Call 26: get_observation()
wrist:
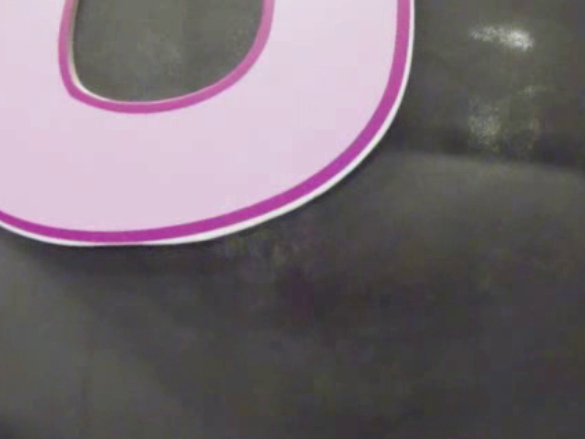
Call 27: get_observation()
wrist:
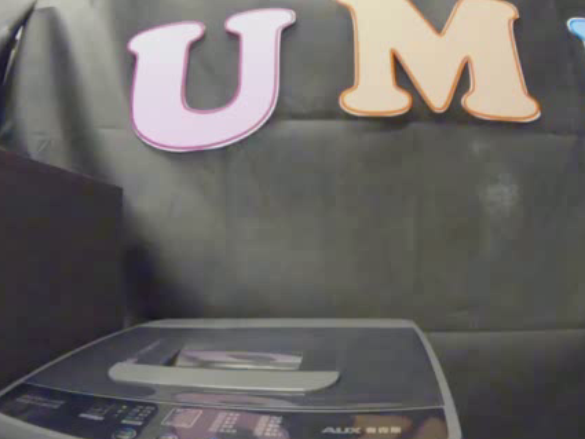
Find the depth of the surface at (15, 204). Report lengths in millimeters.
Approximately 363 mm
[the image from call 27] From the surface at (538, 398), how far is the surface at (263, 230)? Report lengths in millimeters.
Approximately 551 mm
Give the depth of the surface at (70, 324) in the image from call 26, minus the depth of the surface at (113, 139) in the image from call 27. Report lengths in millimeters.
-520 mm
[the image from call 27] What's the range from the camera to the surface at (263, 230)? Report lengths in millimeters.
Approximately 682 mm
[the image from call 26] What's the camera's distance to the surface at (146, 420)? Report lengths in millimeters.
Approximately 213 mm
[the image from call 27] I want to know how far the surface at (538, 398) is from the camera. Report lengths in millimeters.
Approximately 607 mm
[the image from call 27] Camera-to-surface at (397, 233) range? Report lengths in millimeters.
Approximately 663 mm
